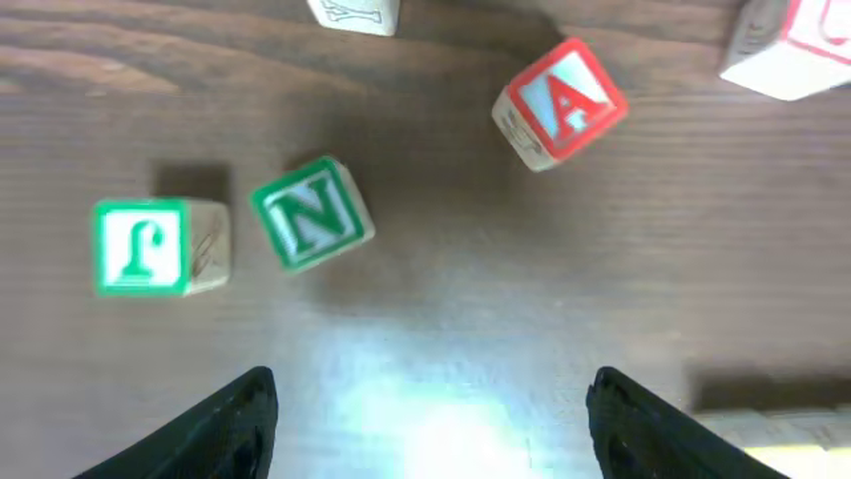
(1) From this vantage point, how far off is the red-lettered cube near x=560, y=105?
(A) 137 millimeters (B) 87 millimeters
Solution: A
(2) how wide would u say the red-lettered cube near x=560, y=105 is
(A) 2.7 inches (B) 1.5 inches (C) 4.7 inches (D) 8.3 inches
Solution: B
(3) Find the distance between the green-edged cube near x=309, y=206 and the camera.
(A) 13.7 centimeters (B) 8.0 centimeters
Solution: A
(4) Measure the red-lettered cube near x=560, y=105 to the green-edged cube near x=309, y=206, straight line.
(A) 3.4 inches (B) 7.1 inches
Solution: A
